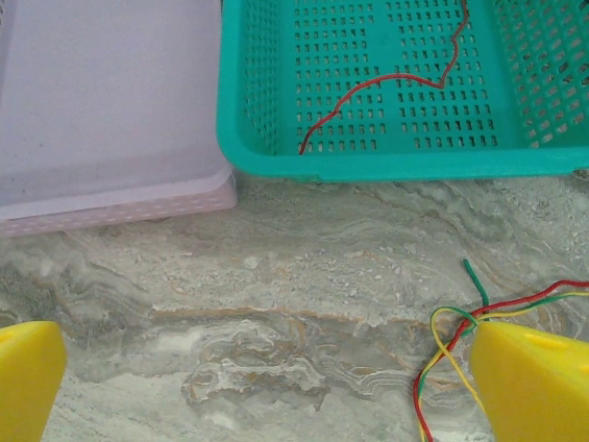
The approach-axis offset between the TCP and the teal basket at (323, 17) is 14.7 in.
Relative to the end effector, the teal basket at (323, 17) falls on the right.
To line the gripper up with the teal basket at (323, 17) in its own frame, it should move 2.3 in right and 2.1 in up.
